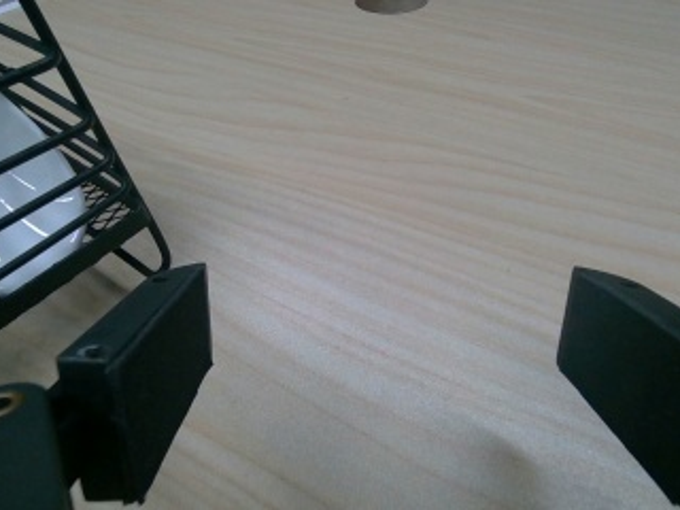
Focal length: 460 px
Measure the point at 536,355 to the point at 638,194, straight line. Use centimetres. 8.6
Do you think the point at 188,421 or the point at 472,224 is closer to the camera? point at 188,421
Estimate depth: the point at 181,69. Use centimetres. 26.0
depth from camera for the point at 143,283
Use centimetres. 8.0
